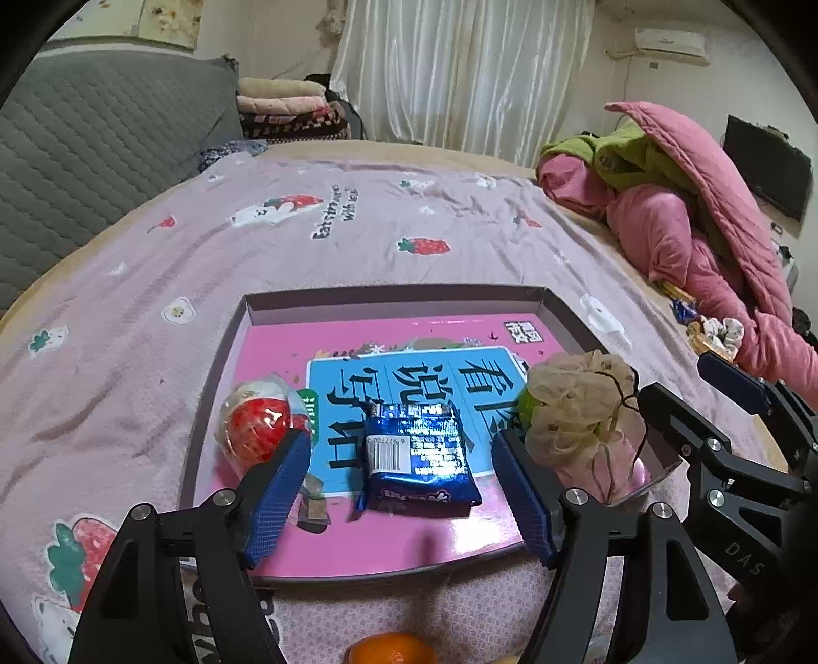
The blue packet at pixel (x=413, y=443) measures 5.4cm across.
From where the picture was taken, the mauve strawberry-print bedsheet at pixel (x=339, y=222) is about 44.5cm away.
